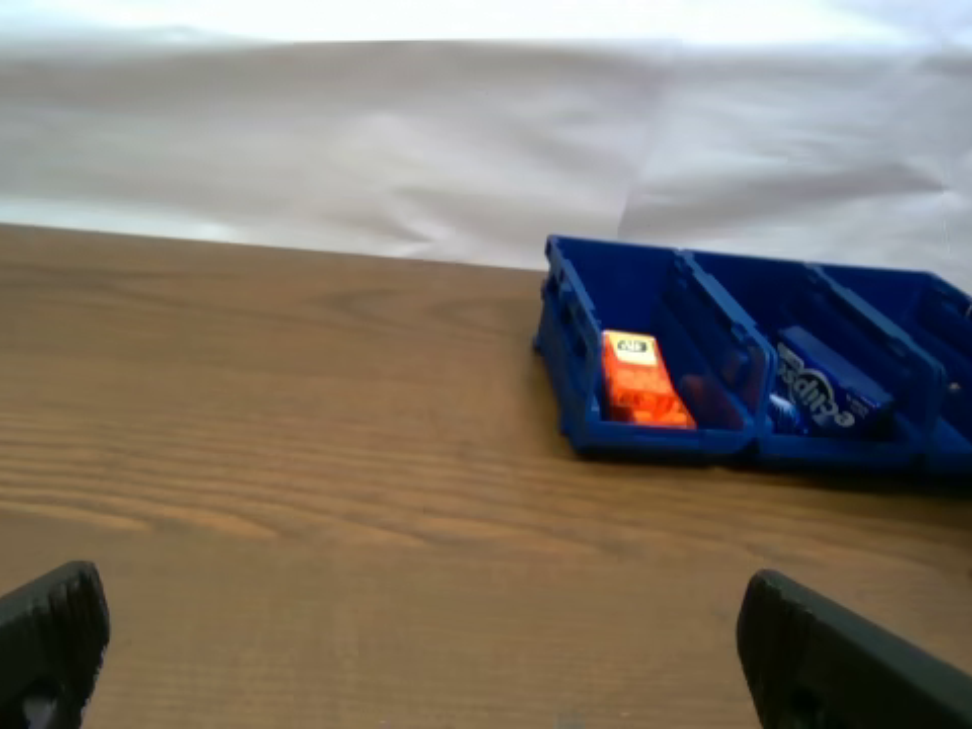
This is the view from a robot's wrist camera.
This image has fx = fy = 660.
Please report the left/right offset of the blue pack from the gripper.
Right: 24.1 cm
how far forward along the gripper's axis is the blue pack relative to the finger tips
29.4 cm
